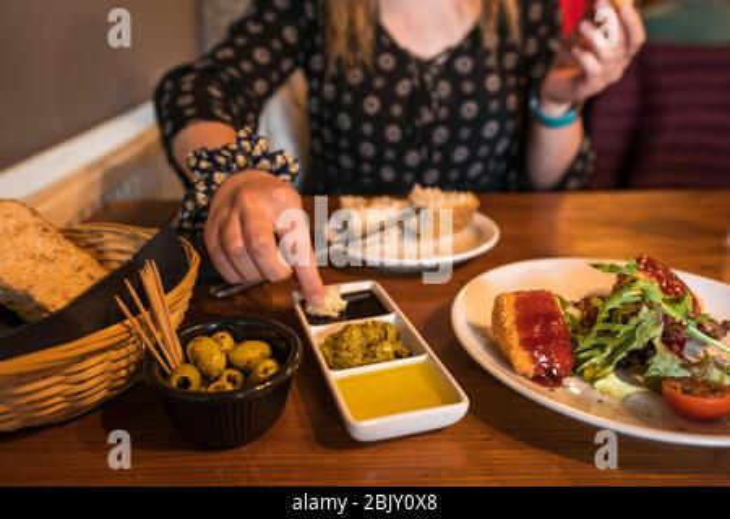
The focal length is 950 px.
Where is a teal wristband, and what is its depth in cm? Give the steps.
Pixel: (547, 117)
Edge pixels: (529, 102), (571, 124)
Span in pixels = √((571 − 529)² + (124 − 102)²) = 47 px
True span ≈ 5.6 cm
Distance = focal length × true span / span in pixels = 950 × 5.6 / 47 = 113.2 cm
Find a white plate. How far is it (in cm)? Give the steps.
Pixel: (414, 263)
Edge pixels: (351, 263), (498, 235)
Span in pixels = √((498 − 351)² + (263 − 235)²) = 150 px
True span ≈ 13.9 cm
Distance = focal length × true span / span in pixels = 950 × 13.9 / 150 = 88.0 cm
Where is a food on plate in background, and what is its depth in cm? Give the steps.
Pixel: (411, 206)
Edge pixels: (343, 208), (477, 208)
Span in pixels = 477 − 343 = 134 px
True span ≈ 13.2 cm
Distance = focal length × true span / span in pixels = 950 × 13.2 / 134 = 93.6 cm
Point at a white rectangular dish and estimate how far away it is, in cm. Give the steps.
Pixel: (390, 380)
Edge pixels: (297, 294), (435, 427)
Span in pixels = √((435 − 297)² + (427 − 294)²) = 192 px
True span ≈ 13.2 cm
Distance = focal length × true span / span in pixels = 950 × 13.2 / 192 = 65.3 cm
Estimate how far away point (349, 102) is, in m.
1.188
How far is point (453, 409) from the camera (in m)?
0.635
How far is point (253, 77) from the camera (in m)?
1.137
